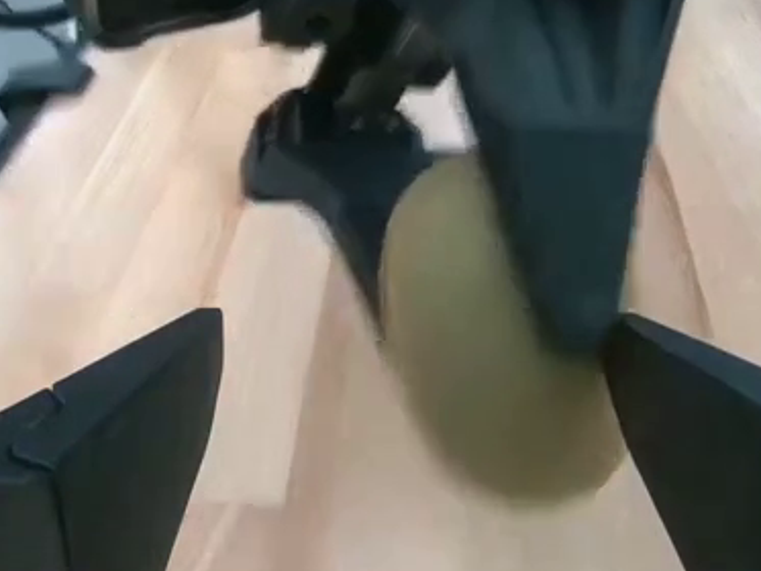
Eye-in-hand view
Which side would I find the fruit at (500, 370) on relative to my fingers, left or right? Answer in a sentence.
In the photo, the fruit at (500, 370) is found to the right of the gripper.
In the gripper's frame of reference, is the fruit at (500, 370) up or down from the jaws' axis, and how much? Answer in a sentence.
Seen from the wrist camera, the fruit at (500, 370) sits off the gripper axis vertically, at 5 mm down.
